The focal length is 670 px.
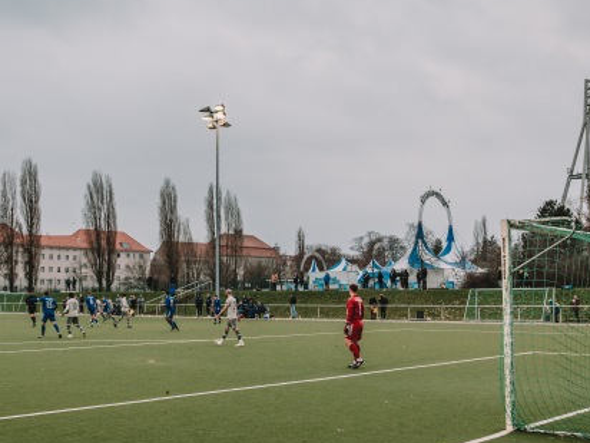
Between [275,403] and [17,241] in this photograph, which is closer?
[275,403]

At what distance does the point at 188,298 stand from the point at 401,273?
20.1 meters

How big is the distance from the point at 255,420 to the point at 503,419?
10.9 feet

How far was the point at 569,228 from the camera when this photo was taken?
916 cm

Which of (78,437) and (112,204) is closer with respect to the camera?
(78,437)

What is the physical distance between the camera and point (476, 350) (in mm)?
20092

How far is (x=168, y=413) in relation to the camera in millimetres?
9524

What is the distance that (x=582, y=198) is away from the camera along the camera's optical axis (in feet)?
155

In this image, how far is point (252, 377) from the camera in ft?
45.0

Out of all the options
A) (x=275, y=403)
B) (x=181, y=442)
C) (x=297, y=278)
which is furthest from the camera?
(x=297, y=278)

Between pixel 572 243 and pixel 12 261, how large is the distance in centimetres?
6869

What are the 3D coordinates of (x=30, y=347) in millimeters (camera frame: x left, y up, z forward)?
(8674, -4138, 21703)

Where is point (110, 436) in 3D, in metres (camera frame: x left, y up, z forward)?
(2.22, -2.59, 7.98)

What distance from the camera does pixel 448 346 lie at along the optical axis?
21621 mm

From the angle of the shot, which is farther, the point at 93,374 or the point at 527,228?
the point at 93,374

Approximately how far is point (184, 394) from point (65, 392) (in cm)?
223

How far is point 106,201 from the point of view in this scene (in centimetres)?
7106

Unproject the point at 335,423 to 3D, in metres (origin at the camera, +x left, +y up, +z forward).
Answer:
(-0.53, -2.65, 8.81)

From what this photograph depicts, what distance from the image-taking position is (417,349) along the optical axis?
20.5 meters

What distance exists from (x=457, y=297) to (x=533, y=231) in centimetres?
3863

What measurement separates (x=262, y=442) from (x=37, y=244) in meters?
69.4

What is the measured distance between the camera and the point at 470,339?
25196 mm

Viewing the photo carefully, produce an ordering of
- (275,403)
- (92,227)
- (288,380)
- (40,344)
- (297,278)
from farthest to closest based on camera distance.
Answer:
1. (92,227)
2. (297,278)
3. (40,344)
4. (288,380)
5. (275,403)
